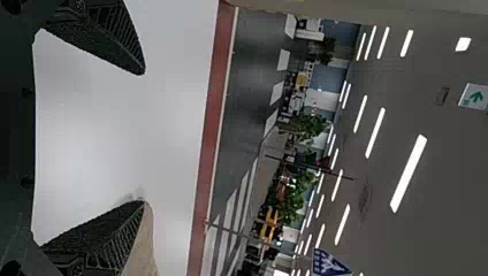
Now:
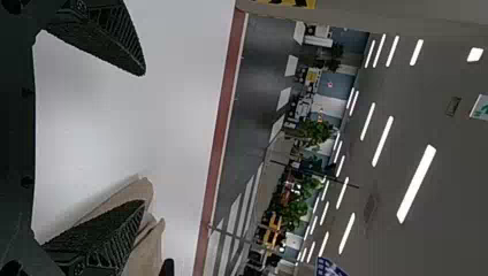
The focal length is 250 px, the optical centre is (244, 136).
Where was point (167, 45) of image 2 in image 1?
[149, 33]
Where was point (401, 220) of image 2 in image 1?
[394, 210]
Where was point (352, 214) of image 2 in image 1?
[347, 205]
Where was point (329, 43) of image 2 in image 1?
[321, 36]
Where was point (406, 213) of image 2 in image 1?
[399, 203]
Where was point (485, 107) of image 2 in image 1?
[472, 96]
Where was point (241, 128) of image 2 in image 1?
[234, 123]
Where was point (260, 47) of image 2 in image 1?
[251, 42]
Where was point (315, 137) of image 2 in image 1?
[309, 131]
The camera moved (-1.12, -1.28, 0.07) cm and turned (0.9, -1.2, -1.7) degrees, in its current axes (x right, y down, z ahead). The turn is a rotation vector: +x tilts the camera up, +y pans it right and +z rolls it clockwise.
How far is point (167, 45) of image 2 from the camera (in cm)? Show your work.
Same point in image 1: (149, 33)
Lens distortion: small
Without the rotation = (149, 33) rotated by (-0.9, 1.2, 1.7) degrees = (159, 36)
Disparity in y = 36 - 45 = -9 px, too small to triangulate
Depth ≈ 32.2 cm
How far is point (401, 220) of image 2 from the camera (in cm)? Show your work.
Same point in image 1: (394, 210)
Lens distortion: small
Without the rotation = (394, 210) rotated by (-0.9, 1.2, 1.7) degrees = (400, 220)
Disparity in x = 400 - 401 = -1 px, too small to triangulate
Depth ≈ 377.3 cm
